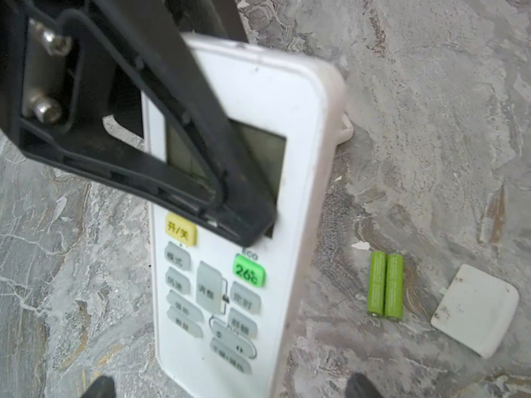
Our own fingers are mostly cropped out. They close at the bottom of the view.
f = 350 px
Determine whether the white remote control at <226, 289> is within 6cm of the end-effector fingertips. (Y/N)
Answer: Y
